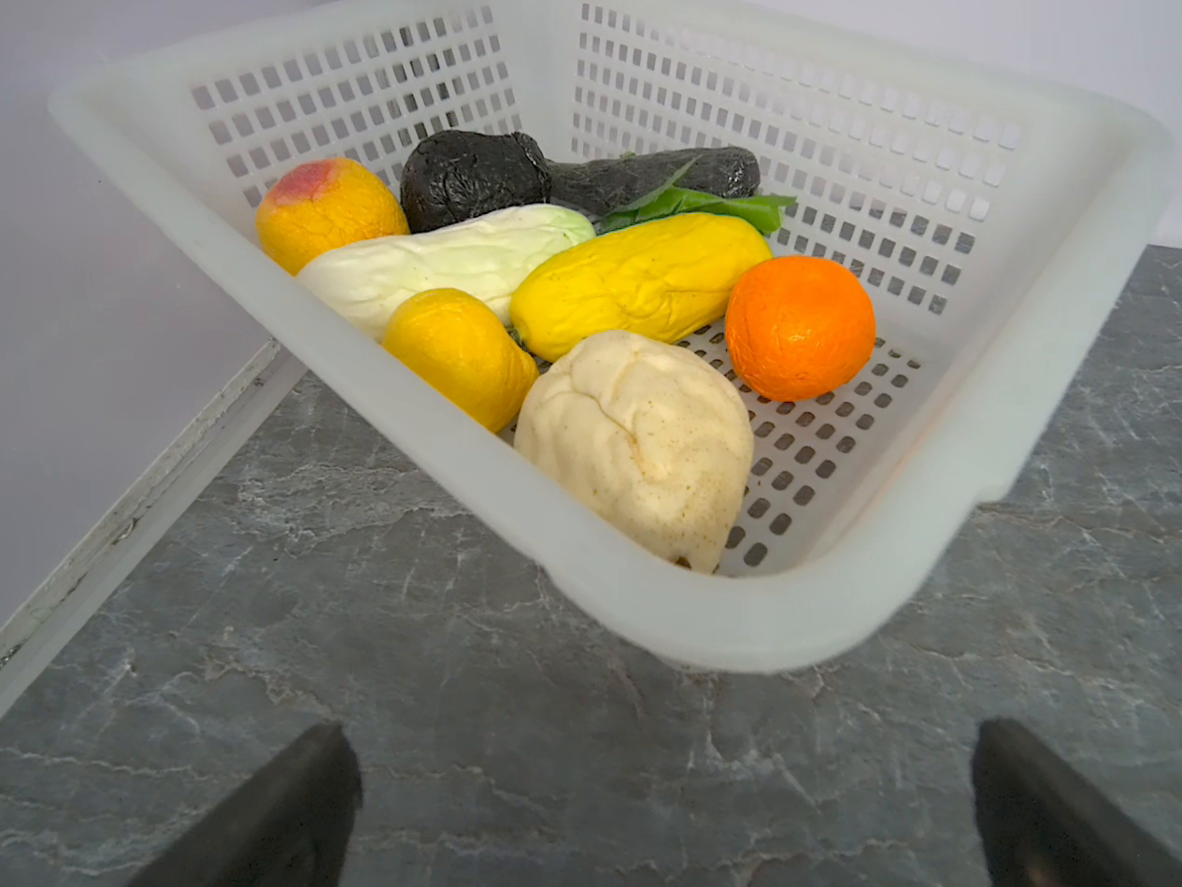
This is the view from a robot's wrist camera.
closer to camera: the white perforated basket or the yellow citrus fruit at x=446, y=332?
yellow citrus fruit

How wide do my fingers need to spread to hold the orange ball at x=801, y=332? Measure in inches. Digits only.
2.3

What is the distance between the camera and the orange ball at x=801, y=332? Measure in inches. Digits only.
9.3

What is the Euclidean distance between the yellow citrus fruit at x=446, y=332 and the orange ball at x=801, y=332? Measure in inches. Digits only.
5.1

